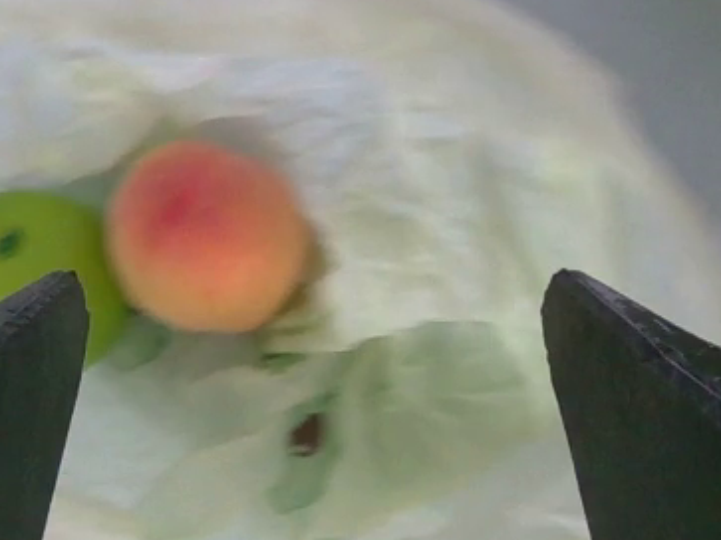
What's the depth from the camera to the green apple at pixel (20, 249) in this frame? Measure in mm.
328 mm

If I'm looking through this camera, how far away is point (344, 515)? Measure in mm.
332 mm

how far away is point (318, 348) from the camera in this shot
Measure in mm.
333 mm

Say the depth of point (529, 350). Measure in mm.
315 mm

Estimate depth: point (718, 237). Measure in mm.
346 mm

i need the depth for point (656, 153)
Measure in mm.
356 mm

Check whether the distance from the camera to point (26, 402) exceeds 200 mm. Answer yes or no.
No

